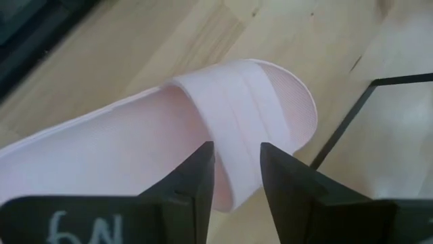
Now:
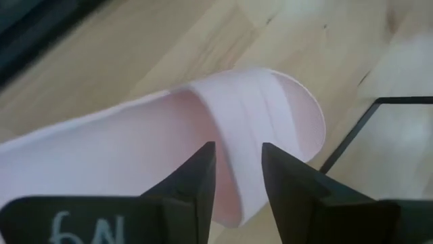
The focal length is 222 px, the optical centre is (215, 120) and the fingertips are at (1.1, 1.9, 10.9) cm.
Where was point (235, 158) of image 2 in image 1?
[223, 150]
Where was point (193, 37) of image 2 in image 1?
[180, 35]
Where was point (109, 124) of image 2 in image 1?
[105, 122]
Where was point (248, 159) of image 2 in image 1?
[237, 151]
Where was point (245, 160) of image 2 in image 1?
[234, 152]
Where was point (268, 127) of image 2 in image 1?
[255, 120]
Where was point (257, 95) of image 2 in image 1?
[241, 86]
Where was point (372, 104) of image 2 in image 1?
[368, 86]
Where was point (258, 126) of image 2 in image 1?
[245, 118]
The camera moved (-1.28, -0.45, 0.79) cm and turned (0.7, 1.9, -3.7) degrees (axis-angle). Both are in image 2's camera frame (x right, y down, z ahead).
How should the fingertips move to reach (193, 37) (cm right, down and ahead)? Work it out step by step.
In image 1: (180, 35)
Lens distortion: small
Corrected for the turn = (180, 35) rotated by (-0.7, -1.9, 3.7) degrees = (178, 35)
Disparity in x = 178 - 193 = -15 px
Pixels from centre = 178 - 215 = -37 px
Depth = (focal length * move right - pixels from centre * move ahead) / disparity = (222 * (-1.28) - (-37) * 0.79) / (-15) = (-284.16 - (-29.23)) / (-15) = -254.93 / (-15) = 17.0 cm
Right of the camera = (x - centre x) * depth / focal length = (193 - 215) * 17.0 / 222 = -1.7 cm
Down from the camera = (y - centre y) * depth / focal length = (37 - 120) * 17.0 / 222 = -6.4 cm
Offset = (right, down, depth) - fingertips = (-1.7, -6.4, 17.0) - (1.1, 1.9, 10.9) = (-2.8, -8.3, 6.1) cm
Would the fingertips close on that exact spot? no
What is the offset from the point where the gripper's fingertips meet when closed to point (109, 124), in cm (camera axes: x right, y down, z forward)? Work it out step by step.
In image 1: (105, 122)
Lens distortion: small
Corrected for the turn = (105, 122) rotated by (-0.7, -1.9, 3.7) degrees = (96, 117)
Disparity in x = 96 - 109 = -13 px
Pixels from centre = 96 - 215 = -119 px
Depth = (focal length * move right - pixels from centre * move ahead) / disparity = (222 * (-1.28) - (-119) * 0.79) / (-13) = (-284.16 - (-94.01)) / (-13) = -190.15 / (-13) = 14.6 cm
Right of the camera = (x - centre x) * depth / focal length = (109 - 215) * 14.6 / 222 = -7.0 cm
Down from the camera = (y - centre y) * depth / focal length = (124 - 120) * 14.6 / 222 = 0.3 cm
Offset = (right, down, depth) - fingertips = (-7.0, 0.3, 14.6) - (1.1, 1.9, 10.9) = (-8.1, -1.6, 3.7) cm
Would the fingertips close on that exact spot? no
